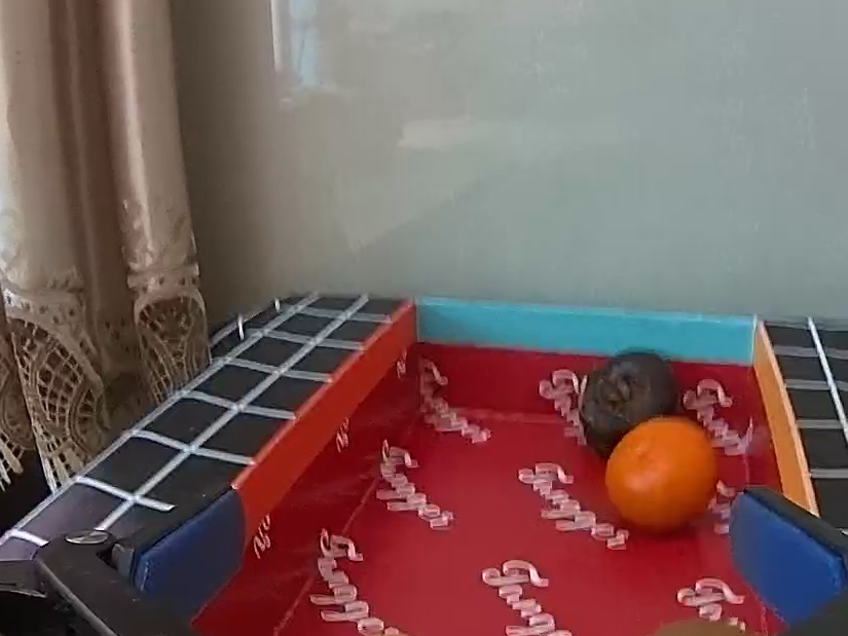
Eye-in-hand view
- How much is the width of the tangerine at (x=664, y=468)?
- 44 mm
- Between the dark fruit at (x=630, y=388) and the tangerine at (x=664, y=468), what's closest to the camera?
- the tangerine
